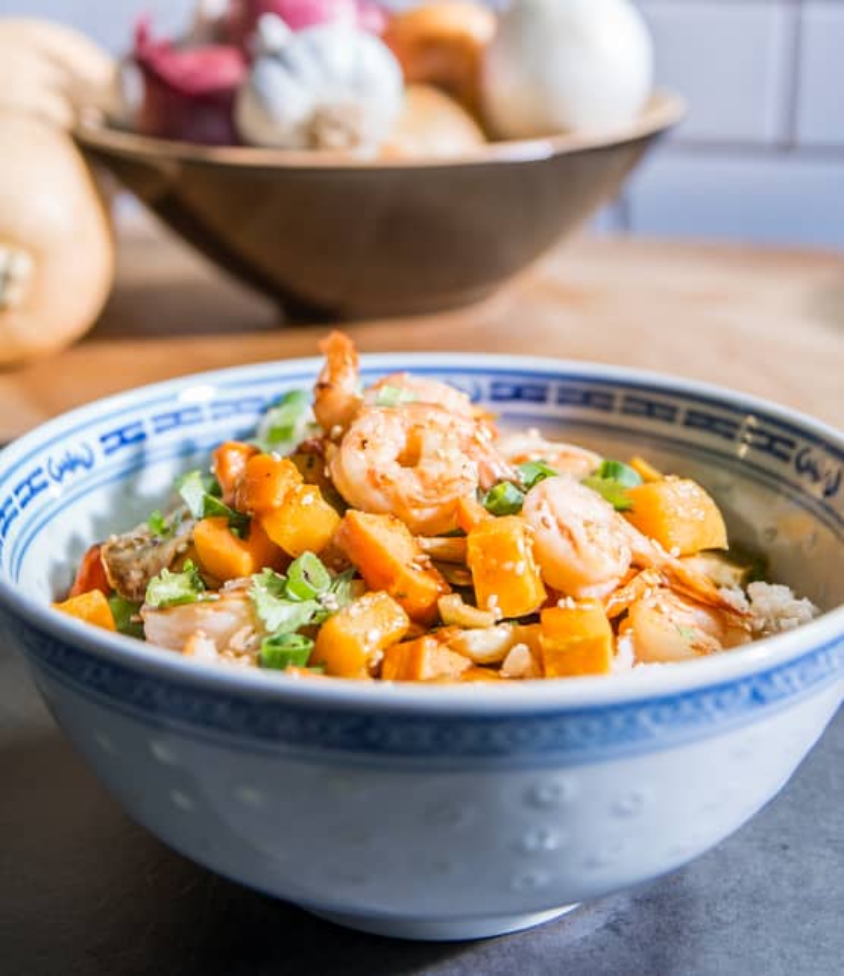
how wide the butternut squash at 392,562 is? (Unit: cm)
Approximately 1.4 cm.

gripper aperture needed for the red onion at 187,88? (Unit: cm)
Something like 5.5 cm.

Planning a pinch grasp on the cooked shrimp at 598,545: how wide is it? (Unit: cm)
About 2.0 cm, judging by the image.

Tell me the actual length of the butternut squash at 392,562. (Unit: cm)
I'd guess 3.0 cm.

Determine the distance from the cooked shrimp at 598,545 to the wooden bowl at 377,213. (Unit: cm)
That's roughly 29.3 cm.

